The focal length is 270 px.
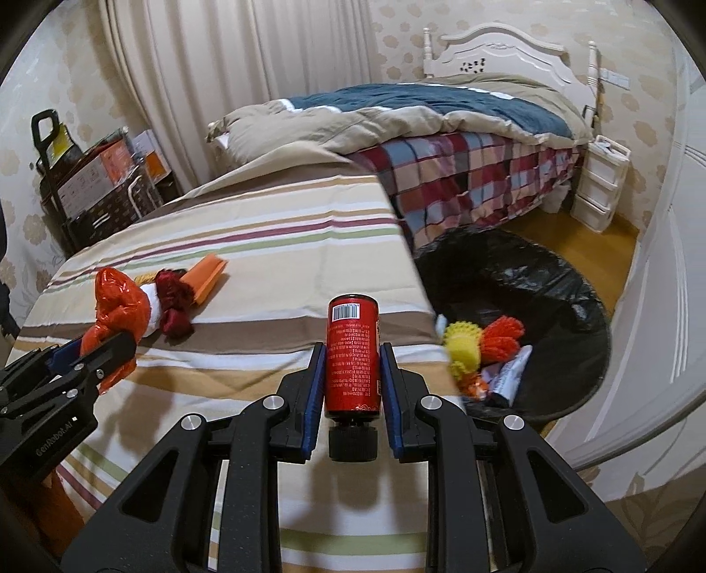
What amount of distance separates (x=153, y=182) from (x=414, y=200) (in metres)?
1.625

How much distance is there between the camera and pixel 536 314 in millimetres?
308

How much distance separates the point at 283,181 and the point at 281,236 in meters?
0.142

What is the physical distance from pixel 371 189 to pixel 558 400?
0.328 meters

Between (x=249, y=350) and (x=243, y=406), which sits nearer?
(x=243, y=406)

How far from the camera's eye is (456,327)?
32.8 cm

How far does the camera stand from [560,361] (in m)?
0.251

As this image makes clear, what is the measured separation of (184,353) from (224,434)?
0.141 meters

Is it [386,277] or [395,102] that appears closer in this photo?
[386,277]

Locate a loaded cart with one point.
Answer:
(88, 176)

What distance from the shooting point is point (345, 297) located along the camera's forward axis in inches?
4.60

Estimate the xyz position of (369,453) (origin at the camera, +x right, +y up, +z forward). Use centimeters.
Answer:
(0.6, -6.4, 8.9)

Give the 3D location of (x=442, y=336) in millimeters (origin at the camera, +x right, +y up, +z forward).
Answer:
(113, -66, 330)

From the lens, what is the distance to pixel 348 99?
0.864 m

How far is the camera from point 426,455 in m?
0.063

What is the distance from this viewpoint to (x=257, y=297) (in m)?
0.207

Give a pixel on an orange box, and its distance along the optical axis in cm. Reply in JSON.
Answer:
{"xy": [208, 276], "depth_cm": 21.6}

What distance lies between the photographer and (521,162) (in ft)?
2.532

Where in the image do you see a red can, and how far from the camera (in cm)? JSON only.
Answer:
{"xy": [353, 353], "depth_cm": 10.4}

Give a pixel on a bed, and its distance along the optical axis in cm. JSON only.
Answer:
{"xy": [441, 132], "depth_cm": 56.8}

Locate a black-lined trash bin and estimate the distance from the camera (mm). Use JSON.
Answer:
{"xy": [551, 309], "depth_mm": 290}

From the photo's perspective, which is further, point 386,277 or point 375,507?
point 386,277
